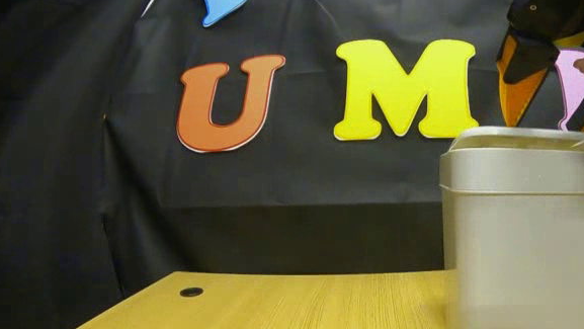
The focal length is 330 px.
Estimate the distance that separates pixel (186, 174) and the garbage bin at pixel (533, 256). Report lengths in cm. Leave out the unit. 76.1
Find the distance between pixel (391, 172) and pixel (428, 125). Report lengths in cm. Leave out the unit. 15.3
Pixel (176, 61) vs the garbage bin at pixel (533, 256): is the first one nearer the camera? nope
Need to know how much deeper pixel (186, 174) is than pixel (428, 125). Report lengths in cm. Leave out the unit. 11.9
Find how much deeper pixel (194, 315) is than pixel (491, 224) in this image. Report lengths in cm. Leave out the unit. 27.5
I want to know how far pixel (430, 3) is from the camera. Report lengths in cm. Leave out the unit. 73.7
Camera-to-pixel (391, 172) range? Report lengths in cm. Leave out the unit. 67.5
